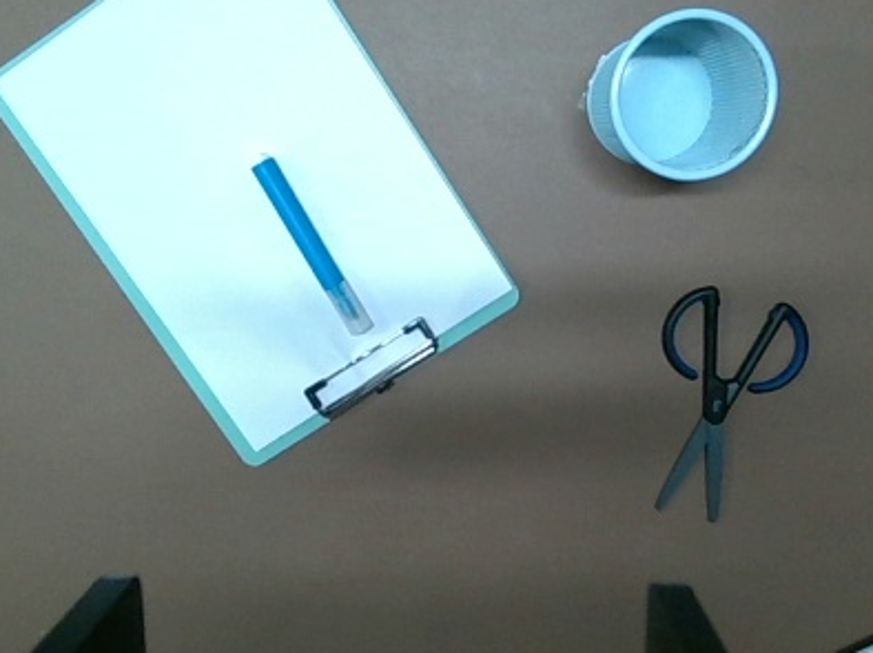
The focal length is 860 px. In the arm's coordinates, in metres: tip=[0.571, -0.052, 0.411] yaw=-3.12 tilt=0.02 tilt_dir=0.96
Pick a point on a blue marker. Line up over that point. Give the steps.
Blue marker: at (304, 242)
Going straight down, the gripper lands at: (444, 303)
Gap right in the image ≈ -0.089 m
Gap up in the image ≈ 0.042 m
Image right, in the arm's axes = (cos(yaw), sin(yaw)) = (cos(-3.12), sin(-3.12)) = (-1.000, -0.022)
Image up, in the arm's axes = (-sin(yaw), cos(yaw)) = (0.022, -1.000)
Move = gap right × image right + gap up × image up = -0.089 × (-1.000, -0.022) + 0.042 × (0.022, -1.000) = (0.090, -0.040) m
Target = tip + move = (0.571, -0.052) + (0.090, -0.040) = (0.661, -0.092) m
Length of the move = √(0.090² + (-0.040)²) = 0.098 m
Lined up before the move (within 0.02 m)? 0.098 ≥ 0.02, so no
